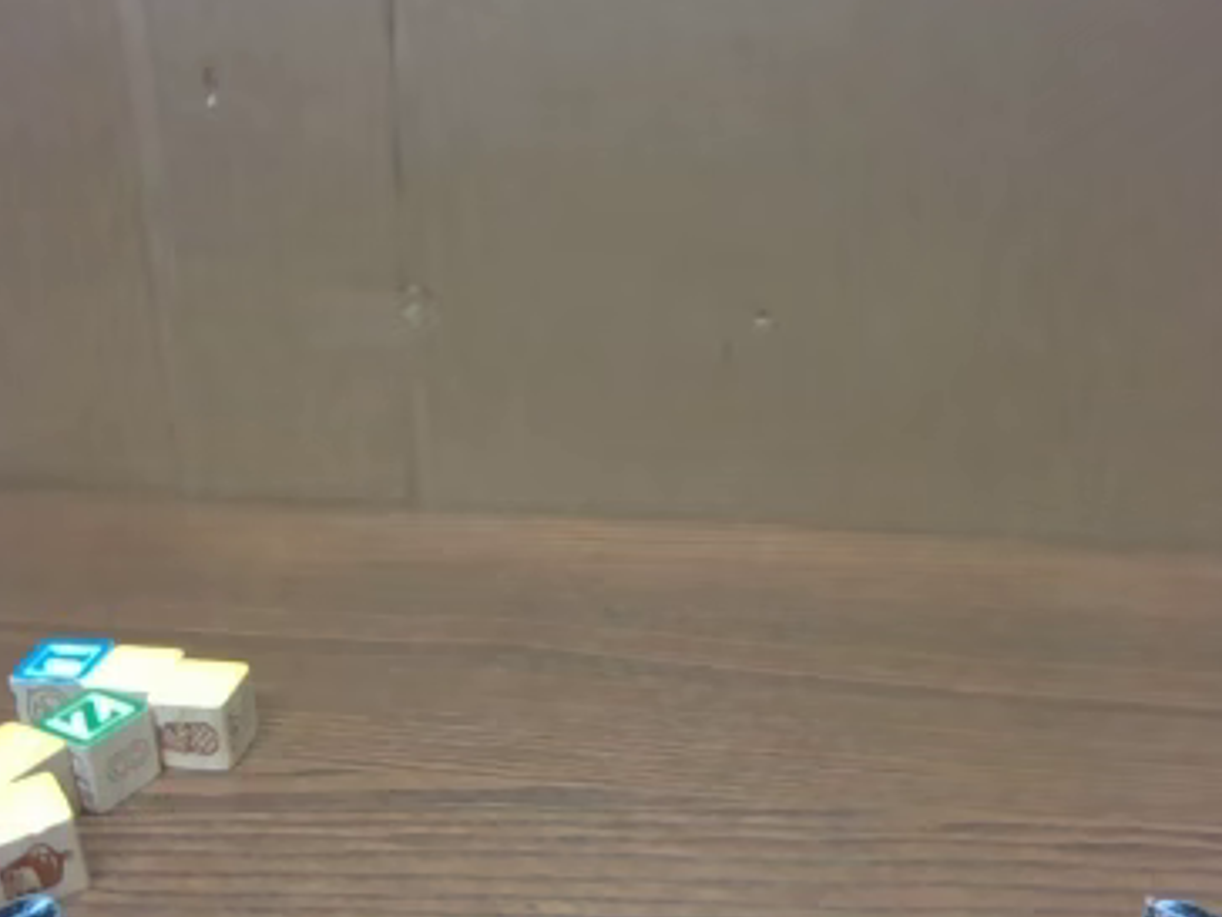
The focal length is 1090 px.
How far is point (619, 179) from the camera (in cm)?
56.4
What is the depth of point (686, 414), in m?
0.61
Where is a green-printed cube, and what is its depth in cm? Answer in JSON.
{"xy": [109, 730], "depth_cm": 39.2}
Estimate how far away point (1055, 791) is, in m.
0.41
